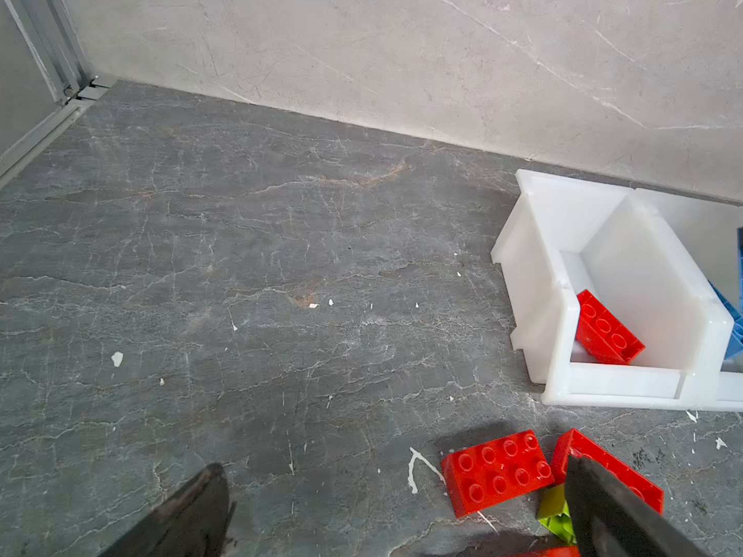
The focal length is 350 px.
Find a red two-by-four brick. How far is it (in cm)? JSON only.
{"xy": [493, 471], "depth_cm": 21.3}
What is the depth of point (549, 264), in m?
0.245
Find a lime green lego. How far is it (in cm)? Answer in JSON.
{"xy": [552, 516], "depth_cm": 20.8}
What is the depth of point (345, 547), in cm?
19.3
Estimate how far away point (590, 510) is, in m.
0.085
